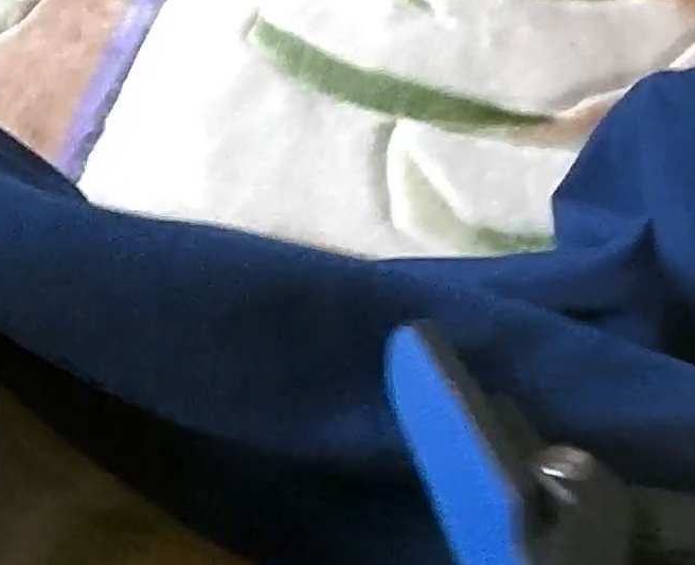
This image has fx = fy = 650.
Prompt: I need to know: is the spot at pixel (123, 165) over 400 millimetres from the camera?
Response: no

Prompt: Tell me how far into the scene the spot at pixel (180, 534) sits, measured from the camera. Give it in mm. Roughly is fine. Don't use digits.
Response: one hundred forty-six millimetres

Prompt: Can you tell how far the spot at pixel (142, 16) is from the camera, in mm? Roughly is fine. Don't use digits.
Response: two hundred forty-six millimetres

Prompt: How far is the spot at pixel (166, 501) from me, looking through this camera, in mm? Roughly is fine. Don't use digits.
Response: one hundred forty-five millimetres

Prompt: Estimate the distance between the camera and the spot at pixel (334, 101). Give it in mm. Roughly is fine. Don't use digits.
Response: two hundred twenty-eight millimetres

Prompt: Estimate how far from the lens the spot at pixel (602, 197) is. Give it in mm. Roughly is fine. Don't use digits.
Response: two hundred seven millimetres

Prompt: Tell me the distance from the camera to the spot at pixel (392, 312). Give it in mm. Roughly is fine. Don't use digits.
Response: one hundred twenty-nine millimetres

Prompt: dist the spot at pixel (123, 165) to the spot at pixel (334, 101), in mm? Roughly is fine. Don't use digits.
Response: seventy-eight millimetres

